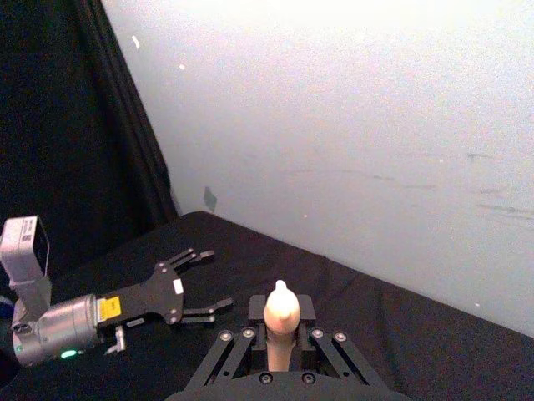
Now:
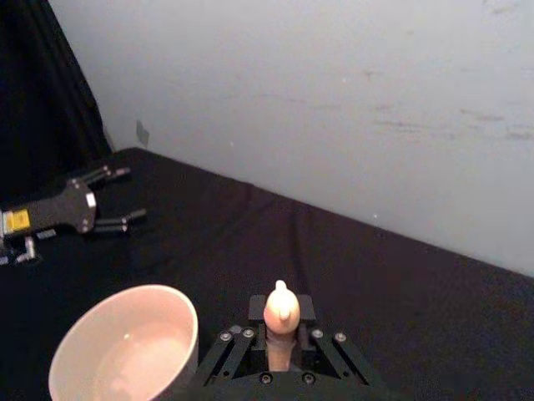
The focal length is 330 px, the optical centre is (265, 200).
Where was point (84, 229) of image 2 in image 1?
[173, 319]
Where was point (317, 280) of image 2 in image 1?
[420, 384]
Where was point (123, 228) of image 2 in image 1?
[211, 319]
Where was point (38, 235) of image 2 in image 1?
[128, 323]
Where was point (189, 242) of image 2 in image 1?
hidden
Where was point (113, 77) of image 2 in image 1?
[186, 146]
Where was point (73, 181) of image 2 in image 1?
[161, 265]
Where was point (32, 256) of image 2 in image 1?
[122, 347]
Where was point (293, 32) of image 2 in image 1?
[381, 113]
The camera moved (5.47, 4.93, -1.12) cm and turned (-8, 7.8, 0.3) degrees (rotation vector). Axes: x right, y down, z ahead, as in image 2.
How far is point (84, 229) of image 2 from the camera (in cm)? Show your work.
Same point in image 1: (173, 319)
Lens distortion: small
With the camera's turn undone = (173, 319) rotated by (8, -7.8, -0.3) degrees = (128, 274)
Shift in y = 274 - 229 = 45 px
Pixels from centre = 274 - 200 = 74 px
Depth = (focal length * move down - pixels from centre * move ahead) / shift = (330 * 4.93 - 74 * (-1.12)) / 45 = (1626.9 - (-82.88)) / 45 = 1709.78 / 45 = 38.0 cm
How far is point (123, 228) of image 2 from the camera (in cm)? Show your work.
Same point in image 1: (211, 319)
Lens distortion: small
With the camera's turn undone = (211, 319) rotated by (8, -7.8, -0.3) degrees = (167, 272)
Shift in x = 167 - 123 = 44 px
Pixels from centre = 167 - 265 = -98 px
Depth = (focal length * move right - pixels from centre * move ahead) / shift = (330 * 5.47 - (-98) * (-1.12)) / 44 = (1805.1 - 109.76) / 44 = 1695.34 / 44 = 38.5 cm
